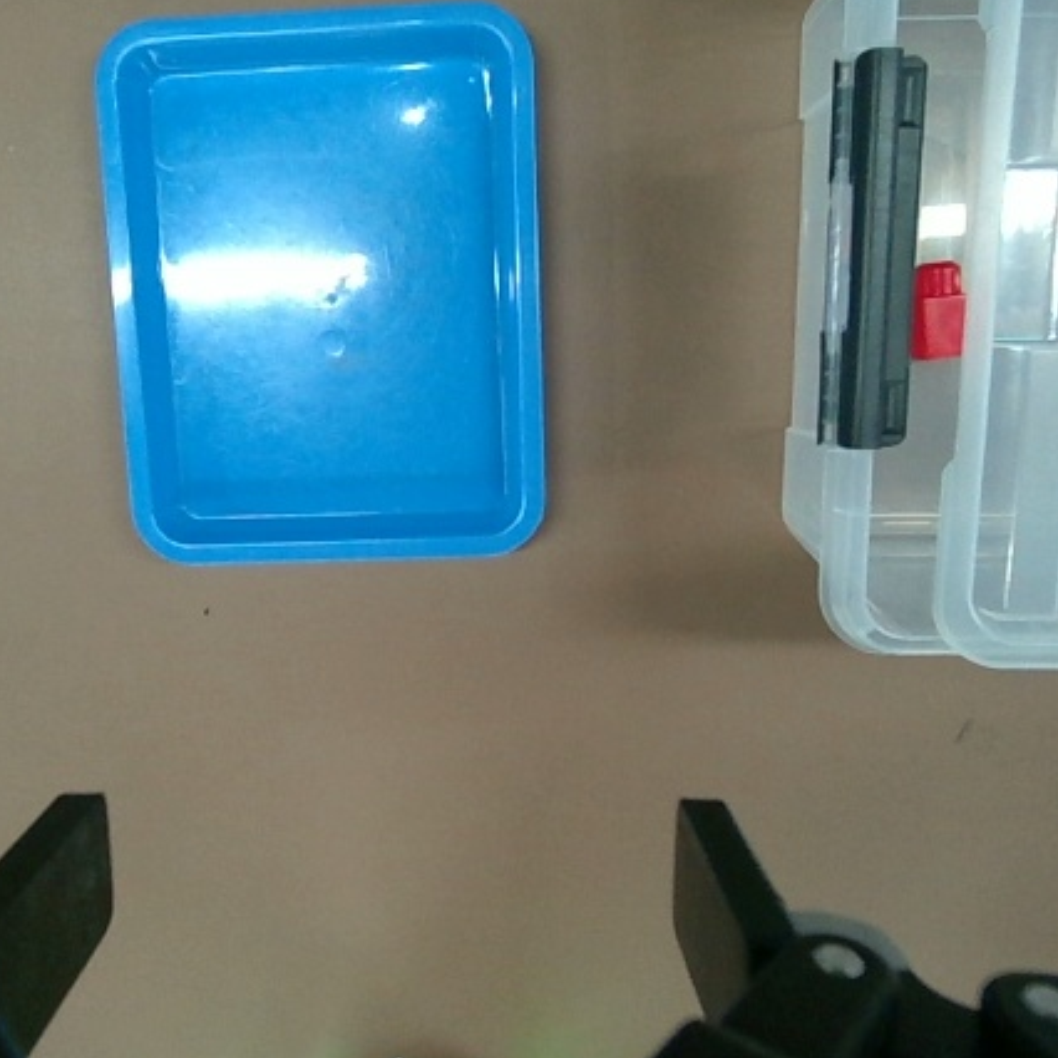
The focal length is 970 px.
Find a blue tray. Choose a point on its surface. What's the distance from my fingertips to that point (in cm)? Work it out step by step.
Where the fingertips would meet: pixel (391, 856), depth ≈ 16.4 cm
Blue tray: pixel (321, 185), depth ≈ 60.4 cm
Forward = object depth − fingertip depth = 60.4 − 16.4 = 44.0 cm
Right of the fingertips ≈ -7.2 cm
Down from the fingertips ≈ -25.5 cm
Total distance = √(forward² + right² + down²) = √(44.0² + (-7.2)² + (-25.5)²) = 51.4 cm
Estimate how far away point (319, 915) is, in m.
0.684
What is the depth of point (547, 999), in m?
0.688
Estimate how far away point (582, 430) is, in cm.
62.3
